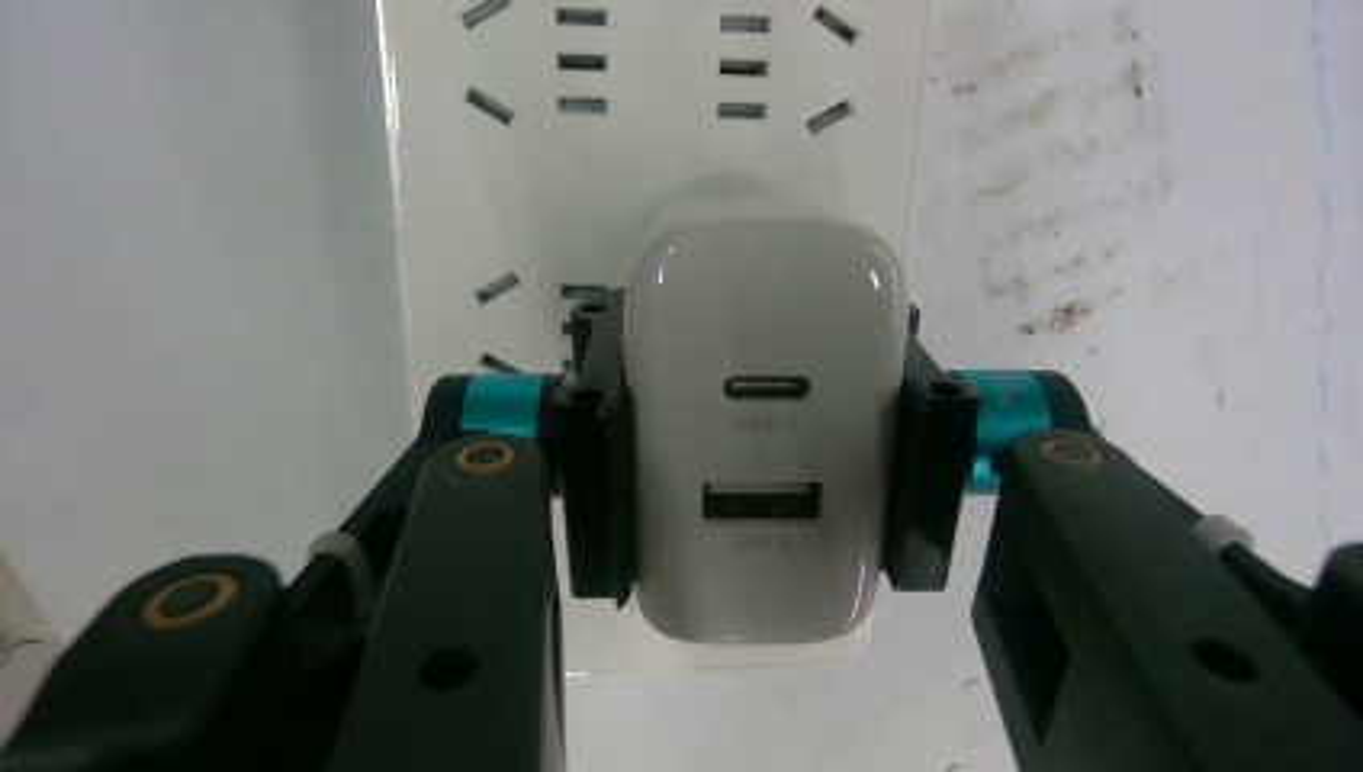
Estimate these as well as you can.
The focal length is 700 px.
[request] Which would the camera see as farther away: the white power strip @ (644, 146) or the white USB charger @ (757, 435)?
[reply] the white power strip
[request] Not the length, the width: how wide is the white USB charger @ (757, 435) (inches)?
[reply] 1.2 in
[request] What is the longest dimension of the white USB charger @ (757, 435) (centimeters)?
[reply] 5.5 cm
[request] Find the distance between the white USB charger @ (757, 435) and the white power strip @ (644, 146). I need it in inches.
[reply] 2.1 in
